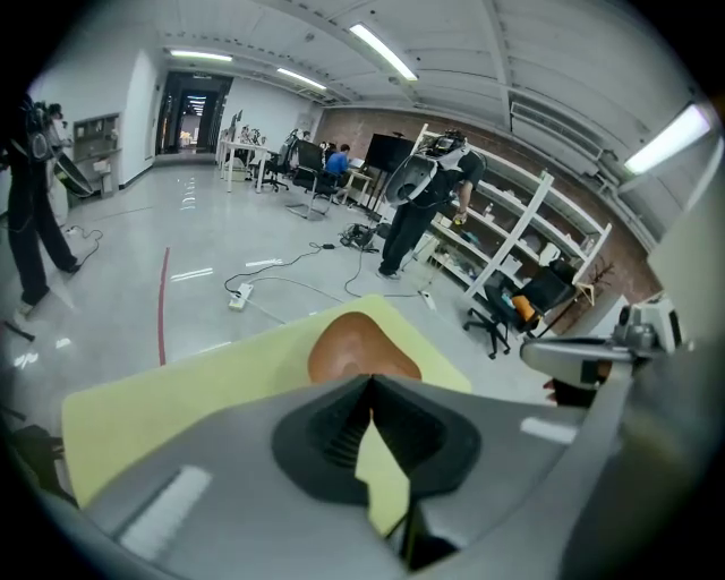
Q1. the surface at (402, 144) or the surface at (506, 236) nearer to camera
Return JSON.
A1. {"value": "surface at (506, 236)"}

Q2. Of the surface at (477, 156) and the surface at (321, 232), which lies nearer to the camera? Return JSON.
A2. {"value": "surface at (477, 156)"}

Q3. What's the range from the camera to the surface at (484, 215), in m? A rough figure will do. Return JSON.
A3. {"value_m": 2.0}

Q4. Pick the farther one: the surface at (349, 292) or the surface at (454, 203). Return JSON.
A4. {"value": "surface at (454, 203)"}

